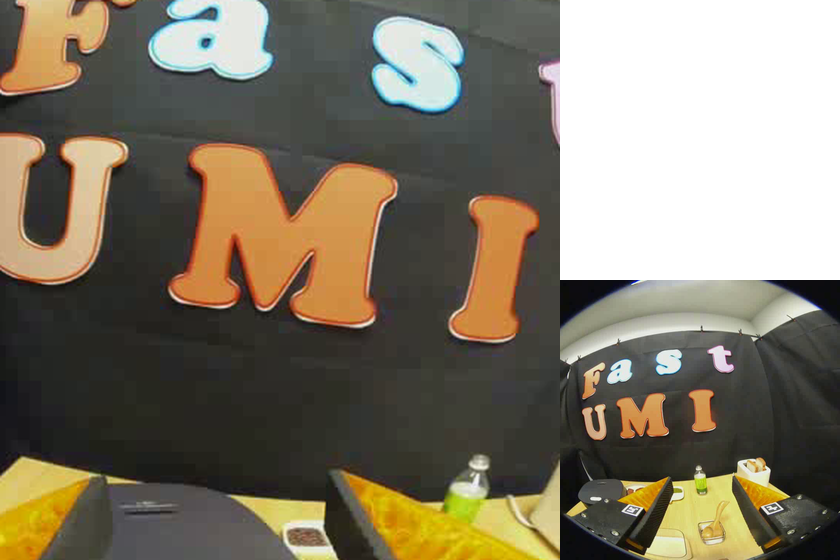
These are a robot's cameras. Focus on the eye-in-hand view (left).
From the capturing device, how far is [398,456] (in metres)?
0.837

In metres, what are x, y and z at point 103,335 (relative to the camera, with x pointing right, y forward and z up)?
(-0.314, 0.798, -0.114)

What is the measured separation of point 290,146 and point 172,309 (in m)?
0.384

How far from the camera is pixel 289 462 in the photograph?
822 mm

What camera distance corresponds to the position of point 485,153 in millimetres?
808

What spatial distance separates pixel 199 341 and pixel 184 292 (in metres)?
0.100

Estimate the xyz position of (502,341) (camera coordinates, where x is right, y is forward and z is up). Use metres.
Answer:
(0.433, 0.836, -0.130)

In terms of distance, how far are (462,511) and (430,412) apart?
0.260 metres

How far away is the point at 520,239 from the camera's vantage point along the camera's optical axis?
2.701 ft

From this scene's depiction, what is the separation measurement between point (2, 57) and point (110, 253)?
0.541 metres

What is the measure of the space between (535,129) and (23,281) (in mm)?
1057

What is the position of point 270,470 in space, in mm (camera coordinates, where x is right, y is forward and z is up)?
(-8, 821, -402)

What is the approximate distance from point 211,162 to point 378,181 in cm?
29.1

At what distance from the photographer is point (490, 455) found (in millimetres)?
855

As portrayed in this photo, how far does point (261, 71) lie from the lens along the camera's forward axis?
78.1 cm

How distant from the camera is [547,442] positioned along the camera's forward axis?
858 millimetres

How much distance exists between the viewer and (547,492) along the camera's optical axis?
2.216ft

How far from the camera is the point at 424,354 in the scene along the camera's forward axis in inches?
32.61
